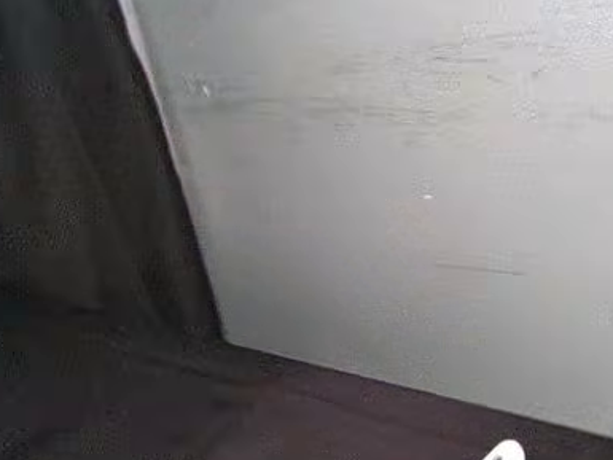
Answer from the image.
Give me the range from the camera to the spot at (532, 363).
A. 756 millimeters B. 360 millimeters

A

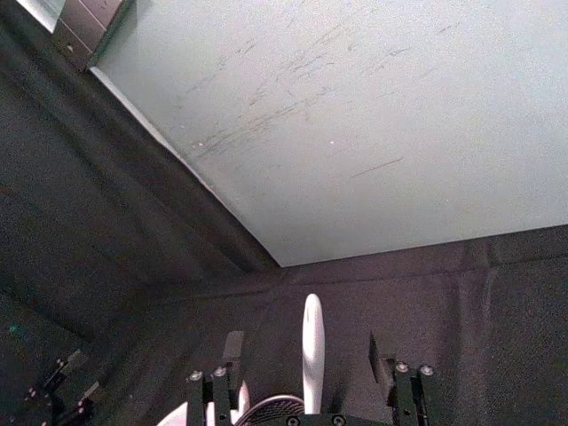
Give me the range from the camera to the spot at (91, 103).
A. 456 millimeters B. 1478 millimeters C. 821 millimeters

C

